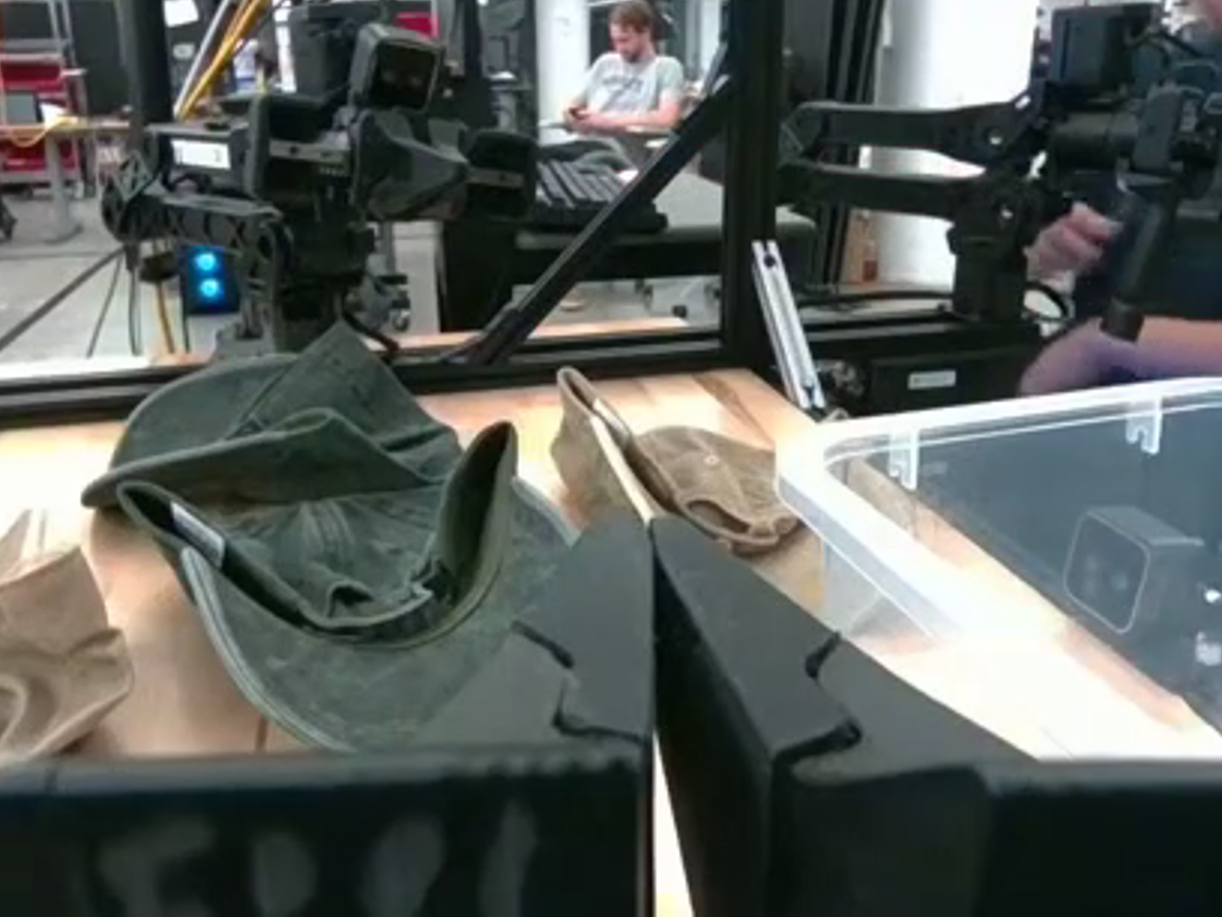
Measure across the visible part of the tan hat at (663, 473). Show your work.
True size ≈ 14.7 cm
Opposite edges: (561, 431), (796, 529)
Apparent size = √((796 - 561)² + (529 - 431)²) = 255 px
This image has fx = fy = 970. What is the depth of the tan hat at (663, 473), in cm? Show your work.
Distance from the camera = focal length · true size / apparent size = 970 · 14.7 / 255 = 55.9 cm
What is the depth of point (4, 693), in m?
0.388
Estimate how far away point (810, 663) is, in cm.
7.1
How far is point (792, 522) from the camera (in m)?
0.507
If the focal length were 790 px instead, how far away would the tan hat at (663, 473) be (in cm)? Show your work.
Distance from the camera = focal length · true size / apparent size = 790 · 14.7 / 255 = 45.5 cm
